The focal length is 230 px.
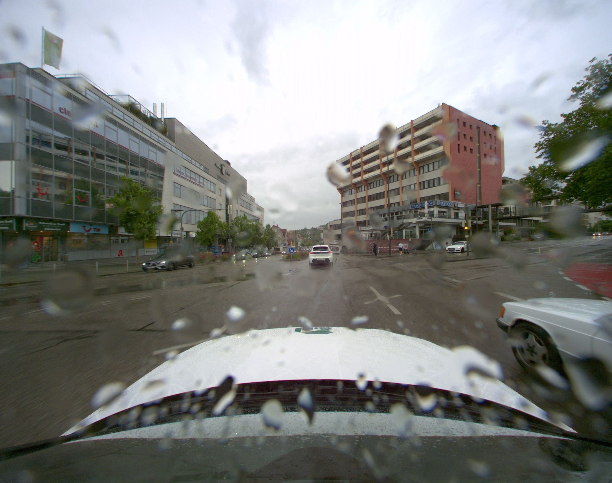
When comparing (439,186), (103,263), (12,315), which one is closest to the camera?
(12,315)

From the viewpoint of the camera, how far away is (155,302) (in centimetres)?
626

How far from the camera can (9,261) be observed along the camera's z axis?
2031 cm

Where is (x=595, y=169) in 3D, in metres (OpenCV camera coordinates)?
(20.19, -4.94, 16.21)

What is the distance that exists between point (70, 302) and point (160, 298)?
2.56 m

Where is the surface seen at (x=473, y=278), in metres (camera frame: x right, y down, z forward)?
(6.48, 1.50, 9.08)

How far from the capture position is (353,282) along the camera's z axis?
8.62 metres

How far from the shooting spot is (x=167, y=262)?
16.8 meters

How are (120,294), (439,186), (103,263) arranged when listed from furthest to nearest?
(439,186), (103,263), (120,294)

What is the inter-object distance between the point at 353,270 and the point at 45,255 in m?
28.3

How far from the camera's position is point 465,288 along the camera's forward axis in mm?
7469

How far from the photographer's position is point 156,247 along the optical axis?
35.9 metres

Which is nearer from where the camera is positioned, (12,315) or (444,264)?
(12,315)

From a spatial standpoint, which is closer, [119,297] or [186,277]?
[119,297]

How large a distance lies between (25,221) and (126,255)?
12.2 metres

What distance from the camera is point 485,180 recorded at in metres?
55.3

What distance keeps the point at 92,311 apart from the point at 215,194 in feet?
168

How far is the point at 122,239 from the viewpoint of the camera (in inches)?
1188

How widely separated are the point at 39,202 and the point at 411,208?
179 feet

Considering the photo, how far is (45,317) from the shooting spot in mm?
5223

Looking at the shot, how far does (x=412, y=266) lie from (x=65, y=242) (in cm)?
3213

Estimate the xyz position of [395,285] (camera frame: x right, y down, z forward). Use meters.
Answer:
(3.00, 1.56, 8.03)
